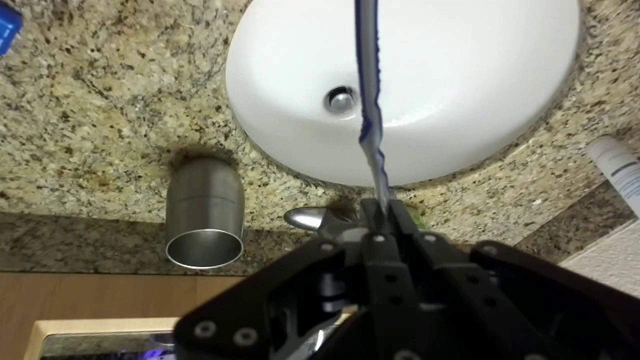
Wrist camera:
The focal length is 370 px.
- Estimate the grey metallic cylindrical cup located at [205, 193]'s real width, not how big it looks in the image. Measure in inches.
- 3.2 in
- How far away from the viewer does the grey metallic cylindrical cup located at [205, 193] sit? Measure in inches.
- 15.4 in
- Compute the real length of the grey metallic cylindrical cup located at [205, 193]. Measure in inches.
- 5.0 in
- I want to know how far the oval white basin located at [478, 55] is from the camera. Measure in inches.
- 16.0 in
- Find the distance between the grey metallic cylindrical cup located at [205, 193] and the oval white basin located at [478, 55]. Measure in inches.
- 13.2 in
